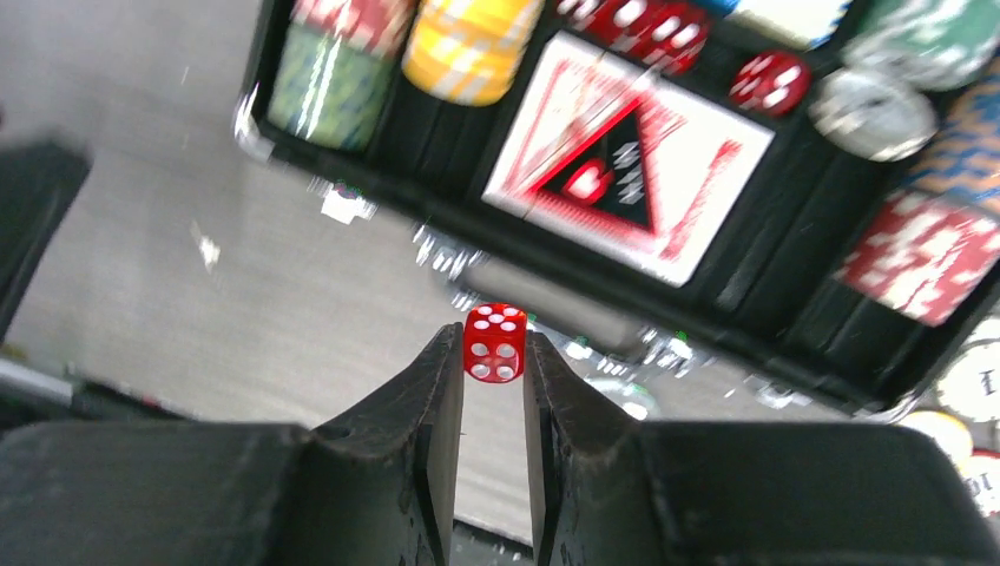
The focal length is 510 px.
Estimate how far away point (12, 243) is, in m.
0.133
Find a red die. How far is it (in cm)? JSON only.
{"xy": [494, 336], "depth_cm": 14.3}
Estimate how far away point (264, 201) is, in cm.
24.5
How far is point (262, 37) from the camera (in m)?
0.190
